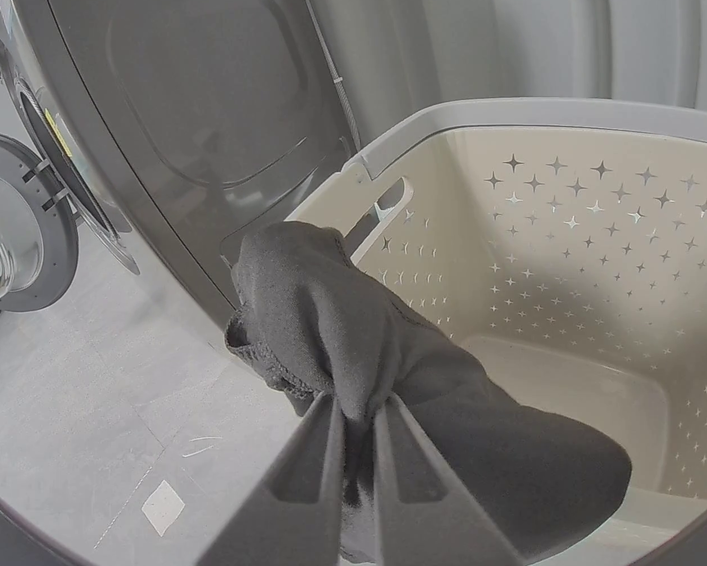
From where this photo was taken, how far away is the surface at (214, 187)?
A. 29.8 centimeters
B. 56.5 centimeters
A
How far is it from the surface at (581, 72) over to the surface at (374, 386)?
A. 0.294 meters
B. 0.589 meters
B
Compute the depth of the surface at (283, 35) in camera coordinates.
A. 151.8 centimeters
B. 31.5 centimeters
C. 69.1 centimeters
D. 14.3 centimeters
B
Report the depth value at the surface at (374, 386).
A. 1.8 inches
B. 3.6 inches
B
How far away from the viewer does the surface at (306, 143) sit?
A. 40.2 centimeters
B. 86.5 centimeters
A
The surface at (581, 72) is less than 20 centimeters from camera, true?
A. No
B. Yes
A
